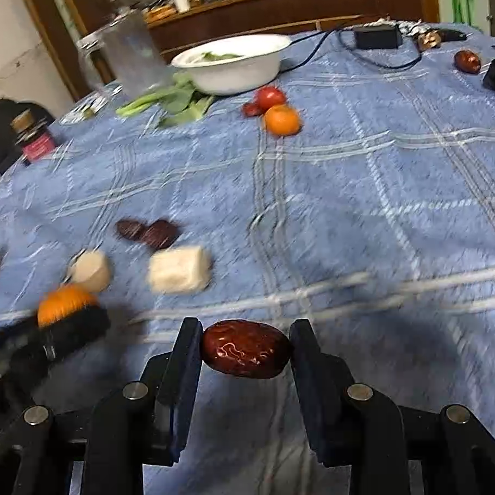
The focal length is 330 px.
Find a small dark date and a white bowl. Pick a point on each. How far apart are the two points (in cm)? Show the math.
Small dark date: at (237, 347), depth ≈ 11.1 cm
White bowl: at (255, 68), depth ≈ 35.5 cm
Difference across the image ≈ 24.0 cm
Depth difference = 35.5 - 11.1 = 24.4 cm
Distance = √(difference across the image² + depth difference²) = √(24.0² + 24.4²) = 34.2 cm
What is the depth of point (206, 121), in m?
0.347
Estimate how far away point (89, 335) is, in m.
0.143
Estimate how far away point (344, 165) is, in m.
0.240
